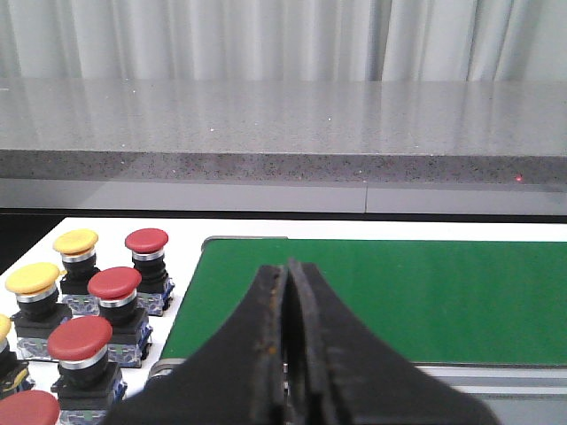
camera to the point at x=27, y=280 distance pls
Use cm.
It's 33.6 centimetres away.
Is the point at x=112, y=46 nearer the camera than the point at x=117, y=327, or is it the reverse?
Looks like the point at x=117, y=327.
i need the depth for the point at x=528, y=62
Use cm.
I'd estimate 103.2 centimetres.
Could you figure out which of the point at x=346, y=327 and the point at x=276, y=45 is farther away?
It would be the point at x=276, y=45.
i need the depth for the point at x=537, y=304
Use cm.
Roughly 31.7 centimetres from the viewpoint.
